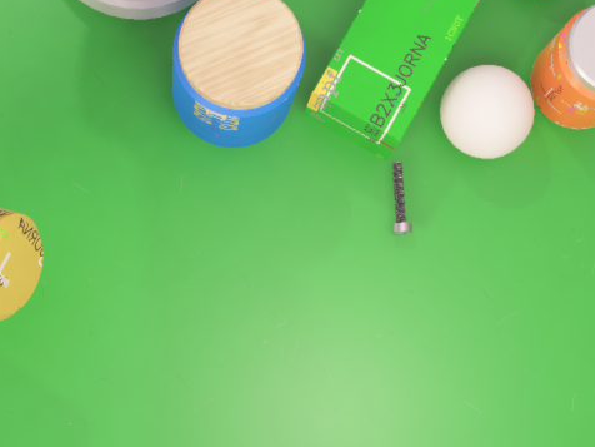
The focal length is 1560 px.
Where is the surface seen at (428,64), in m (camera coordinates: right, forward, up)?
(0.090, 1.079, 0.110)

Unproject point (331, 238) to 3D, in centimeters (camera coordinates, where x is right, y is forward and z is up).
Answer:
(2.5, 112.5, -1.1)

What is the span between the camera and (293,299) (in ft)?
3.661

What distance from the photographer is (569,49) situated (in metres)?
1.052

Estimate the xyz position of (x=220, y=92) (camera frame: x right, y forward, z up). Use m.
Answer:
(-0.050, 1.007, 0.085)

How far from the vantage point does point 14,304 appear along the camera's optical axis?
96.1 cm

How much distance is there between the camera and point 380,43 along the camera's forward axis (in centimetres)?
107.8

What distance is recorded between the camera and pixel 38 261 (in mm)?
973

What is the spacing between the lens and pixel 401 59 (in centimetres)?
107.8

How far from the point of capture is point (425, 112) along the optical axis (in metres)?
1.146

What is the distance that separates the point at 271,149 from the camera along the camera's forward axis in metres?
1.132

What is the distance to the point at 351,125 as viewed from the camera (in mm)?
1097
